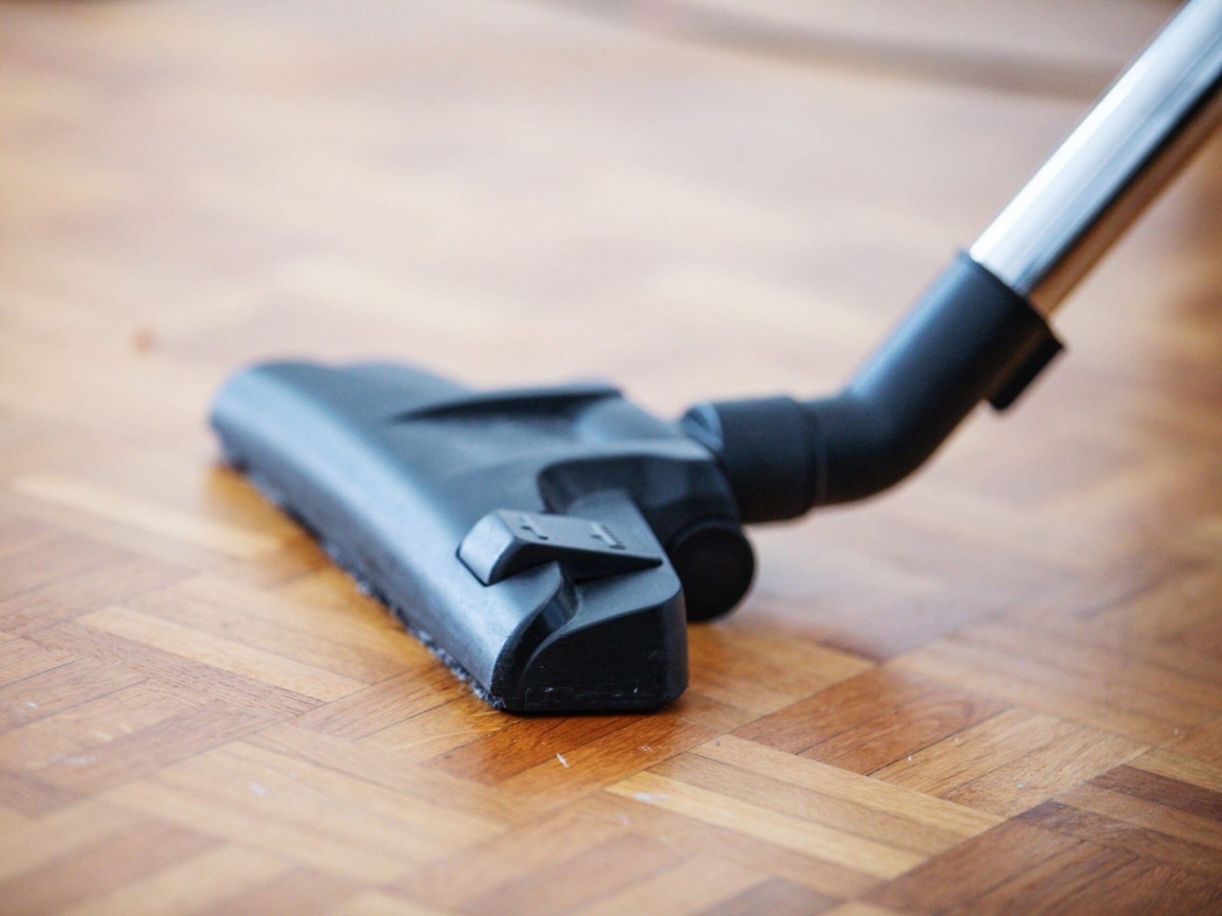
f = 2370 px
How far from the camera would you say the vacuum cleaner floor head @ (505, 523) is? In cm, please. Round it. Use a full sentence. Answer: In this image, the depth of the vacuum cleaner floor head @ (505, 523) is roughly 88 cm.
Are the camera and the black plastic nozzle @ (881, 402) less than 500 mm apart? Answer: no
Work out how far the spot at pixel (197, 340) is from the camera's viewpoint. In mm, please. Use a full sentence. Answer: The spot at pixel (197, 340) lies at roughly 1194 mm from the camera.
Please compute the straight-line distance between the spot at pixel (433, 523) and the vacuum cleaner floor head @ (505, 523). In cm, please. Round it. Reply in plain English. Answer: Straight-line distance, the spot at pixel (433, 523) to the vacuum cleaner floor head @ (505, 523): 4 cm.
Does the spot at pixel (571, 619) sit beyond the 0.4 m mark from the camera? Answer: yes
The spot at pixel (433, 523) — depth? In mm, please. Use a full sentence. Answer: The spot at pixel (433, 523) lies at roughly 907 mm from the camera.
